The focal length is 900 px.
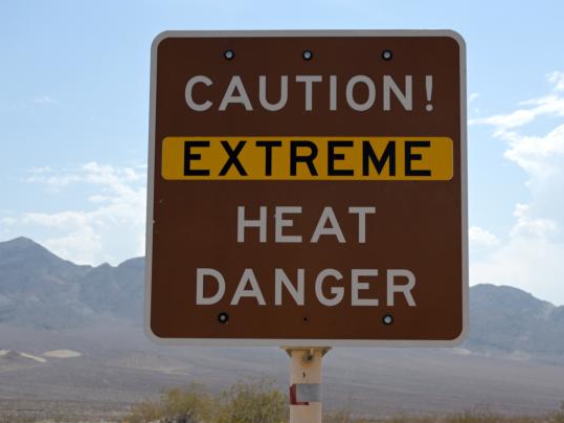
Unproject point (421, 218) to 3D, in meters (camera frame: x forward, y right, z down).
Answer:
(2.89, 0.45, 0.02)

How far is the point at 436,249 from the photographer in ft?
9.47

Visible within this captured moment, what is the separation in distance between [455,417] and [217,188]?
33.7 m

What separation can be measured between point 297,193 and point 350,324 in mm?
454

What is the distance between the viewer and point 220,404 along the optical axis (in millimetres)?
26821

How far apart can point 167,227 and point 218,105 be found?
1.45 ft

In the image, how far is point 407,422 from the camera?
39396mm

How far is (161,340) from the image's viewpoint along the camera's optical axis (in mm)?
2940

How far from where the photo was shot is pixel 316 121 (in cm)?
298

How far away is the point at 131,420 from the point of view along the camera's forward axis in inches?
1336

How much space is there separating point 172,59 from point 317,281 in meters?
0.92

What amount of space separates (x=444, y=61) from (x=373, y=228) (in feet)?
2.09

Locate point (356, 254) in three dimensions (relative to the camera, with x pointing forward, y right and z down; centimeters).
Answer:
(287, 24, 14)

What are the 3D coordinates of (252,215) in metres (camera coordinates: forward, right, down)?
(2.92, -0.09, 0.01)

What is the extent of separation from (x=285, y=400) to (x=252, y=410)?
1.67 metres

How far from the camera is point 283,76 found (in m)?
3.04

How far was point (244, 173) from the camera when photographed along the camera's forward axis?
295 cm

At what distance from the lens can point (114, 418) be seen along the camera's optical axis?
2163 inches
